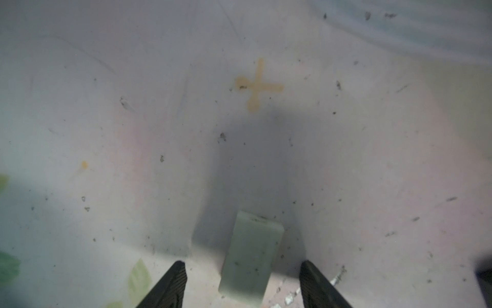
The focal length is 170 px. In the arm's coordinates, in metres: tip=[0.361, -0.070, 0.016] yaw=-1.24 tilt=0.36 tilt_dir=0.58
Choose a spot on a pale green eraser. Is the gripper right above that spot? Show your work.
Pale green eraser: pixel (250, 256)
Where the gripper would land: (242, 259)
Gap right in the image ≈ 0.006 m
Gap up in the image ≈ 0.004 m
Image right, in the arm's axes = (cos(yaw), sin(yaw)) = (cos(-1.24), sin(-1.24)) = (0.325, -0.946)
Image up, in the arm's axes = (-sin(yaw), cos(yaw)) = (0.946, 0.325)
Move = gap right × image right + gap up × image up = 0.006 × (0.325, -0.946) + 0.004 × (0.946, 0.325) = (0.006, -0.004) m
Target = tip + move = (0.361, -0.070) + (0.006, -0.004) = (0.367, -0.074) m
Length of the move = √(0.006² + (-0.004)²) = 0.007 m
Lined up (within 0.02 m)? 0.007 < 0.02, so yes
